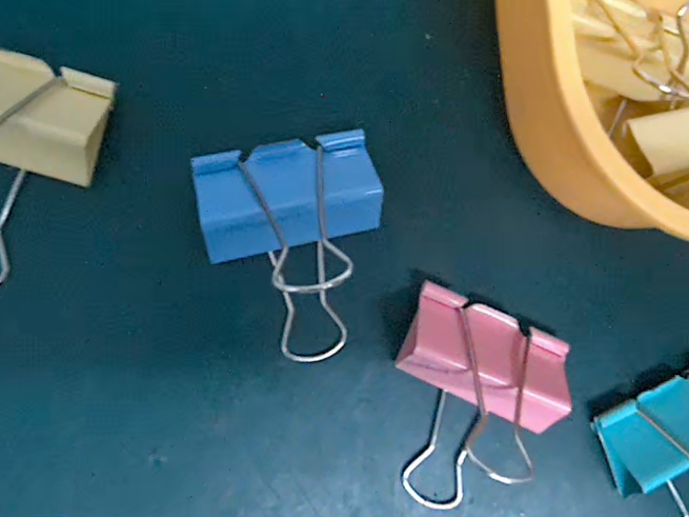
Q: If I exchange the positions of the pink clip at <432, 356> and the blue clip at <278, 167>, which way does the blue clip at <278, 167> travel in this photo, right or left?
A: right
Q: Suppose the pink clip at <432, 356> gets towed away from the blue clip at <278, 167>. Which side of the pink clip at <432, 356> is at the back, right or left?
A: left
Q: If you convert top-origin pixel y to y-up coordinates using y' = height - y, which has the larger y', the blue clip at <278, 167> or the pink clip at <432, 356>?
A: the blue clip
